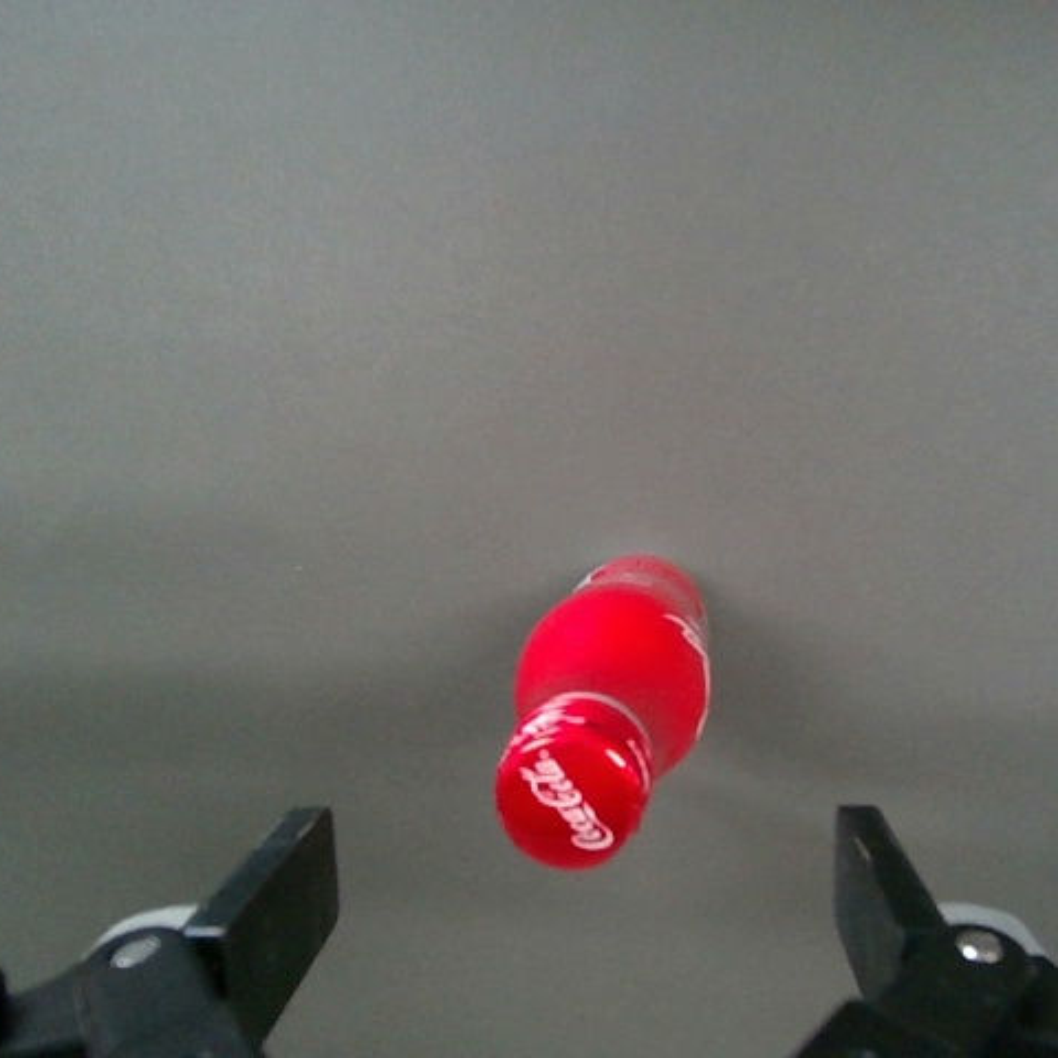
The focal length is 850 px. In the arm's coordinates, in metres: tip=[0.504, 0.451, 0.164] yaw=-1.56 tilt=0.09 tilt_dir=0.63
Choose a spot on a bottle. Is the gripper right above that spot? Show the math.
Bottle: pixel (611, 671)
Spot straight below the gripper: (576, 821)
Gap right in the picture ≈ 0.004 m
Gap up in the picture ≈ 0.021 m
Picture right, in the arm's axes = (cos(yaw), sin(yaw)) = (cos(-1.56), sin(-1.56)) = (0.011, -1.000)
Picture up, in the arm's axes = (-sin(yaw), cos(yaw)) = (1.000, 0.011)
Move = gap right × picture right + gap up × picture up = 0.004 × (0.011, -1.000) + 0.021 × (1.000, 0.011) = (0.021, -0.004) m
New position = tip + move = (0.504, 0.451) + (0.021, -0.004) = (0.525, 0.447) m
Distance to move = √(0.021² + (-0.004)²) = 0.021 m
Lined up (within 0.02 m)? 0.021 ≥ 0.02, so no
